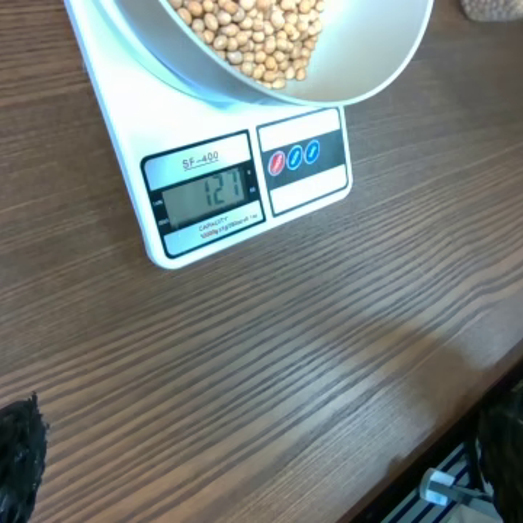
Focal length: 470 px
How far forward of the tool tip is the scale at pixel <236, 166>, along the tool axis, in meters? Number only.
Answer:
0.193
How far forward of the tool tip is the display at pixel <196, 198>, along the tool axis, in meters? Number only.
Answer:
0.174
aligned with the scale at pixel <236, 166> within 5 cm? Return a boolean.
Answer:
True
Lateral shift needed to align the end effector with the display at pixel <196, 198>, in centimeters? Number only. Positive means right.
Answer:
-4.1
